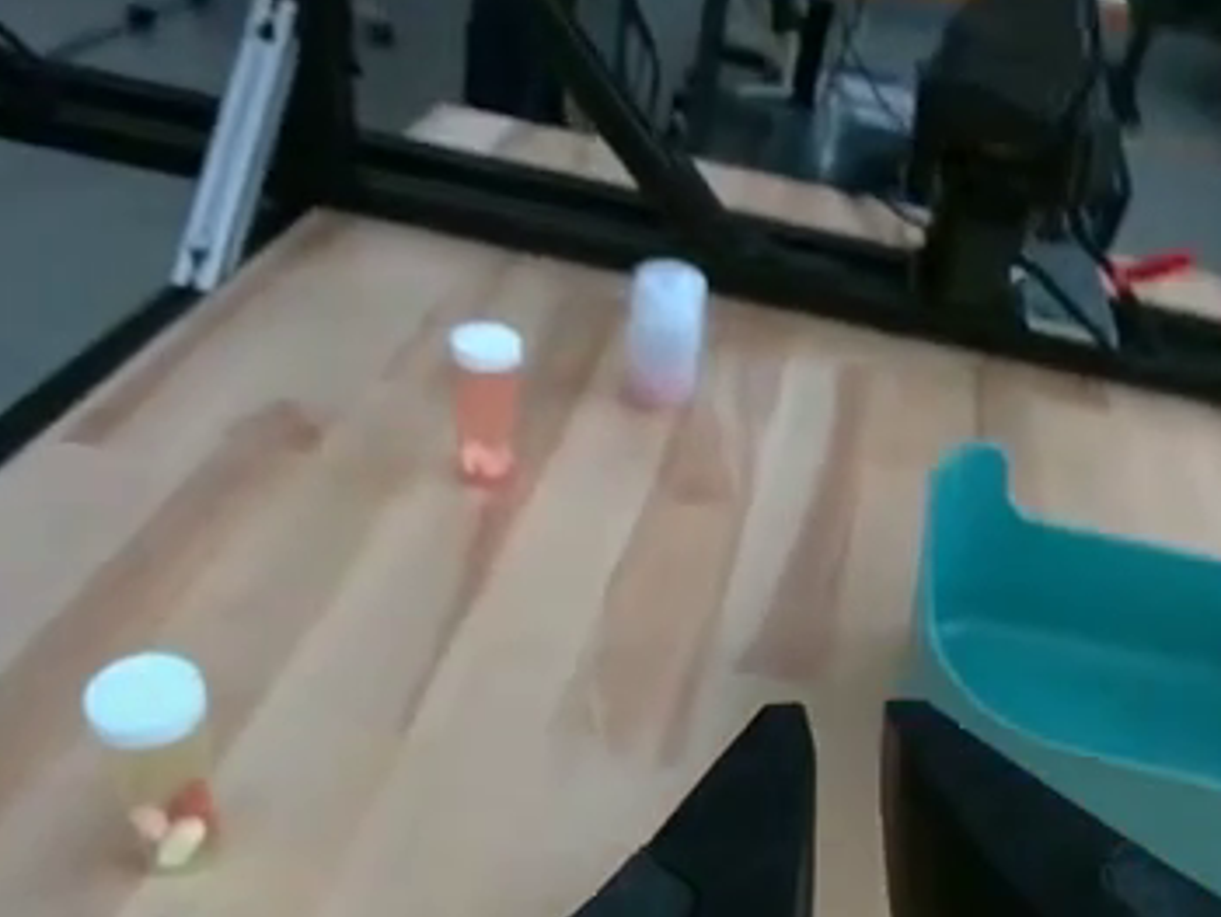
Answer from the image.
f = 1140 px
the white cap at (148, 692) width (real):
1.1 inches
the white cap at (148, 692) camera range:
10.9 inches
